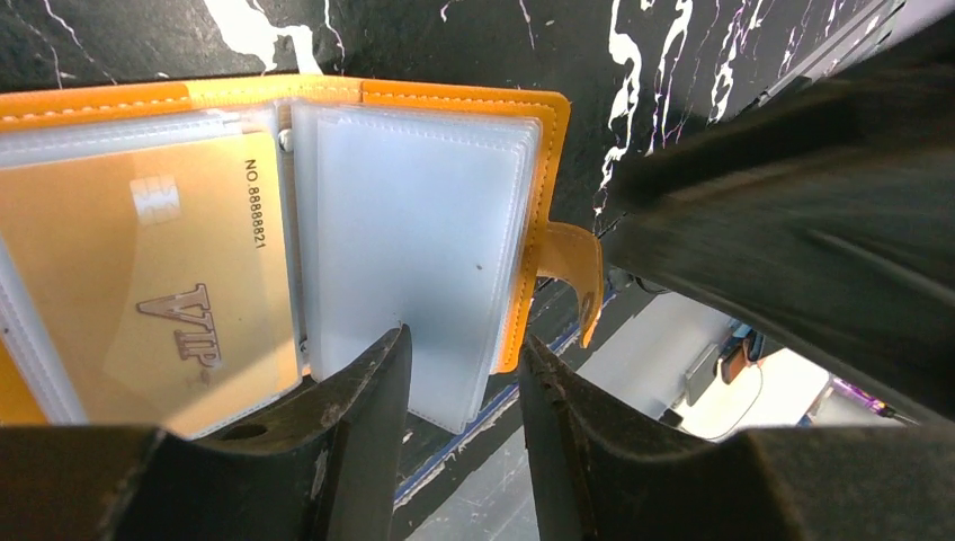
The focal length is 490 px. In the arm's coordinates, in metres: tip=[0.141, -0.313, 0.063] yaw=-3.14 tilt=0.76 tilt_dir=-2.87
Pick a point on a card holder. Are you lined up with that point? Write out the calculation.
Card holder: at (416, 236)
Going straight down, the gripper lands at: (461, 333)
Gap right in the picture ≈ -0.006 m
Gap up in the picture ≈ 0.032 m
Picture right, in the arm's axes = (cos(yaw), sin(yaw)) = (cos(-3.14), sin(-3.14)) = (-1.000, -0.002)
Picture up, in the arm's axes = (-sin(yaw), cos(yaw)) = (0.002, -1.000)
Move = gap right * picture right + gap up * picture up = -0.006 * (-1.000, -0.002) + 0.032 * (0.002, -1.000) = (0.006, -0.032) m
Target = tip + move = (0.141, -0.313) + (0.006, -0.032) = (0.147, -0.345) m
Length of the move = sqrt(0.006^2 + (-0.032)^2) = 0.033 m
Lined up (within 0.02 m)? 0.033 >= 0.02, so no
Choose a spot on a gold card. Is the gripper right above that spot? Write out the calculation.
Gold card: at (141, 230)
Going straight down, the gripper lands at: (461, 333)
Gap right in the picture ≈ -0.062 m
Gap up in the picture ≈ 0.049 m
Picture right, in the arm's axes = (cos(yaw), sin(yaw)) = (cos(-3.14), sin(-3.14)) = (-1.000, -0.002)
Picture up, in the arm's axes = (-sin(yaw), cos(yaw)) = (0.002, -1.000)
Move = gap right * picture right + gap up * picture up = -0.062 * (-1.000, -0.002) + 0.049 * (0.002, -1.000) = (0.062, -0.049) m
Target = tip + move = (0.141, -0.313) + (0.062, -0.049) = (0.203, -0.362) m
Length of the move = sqrt(0.062^2 + (-0.049)^2) = 0.079 m
Lined up (within 0.02 m)? 0.079 >= 0.02, so no
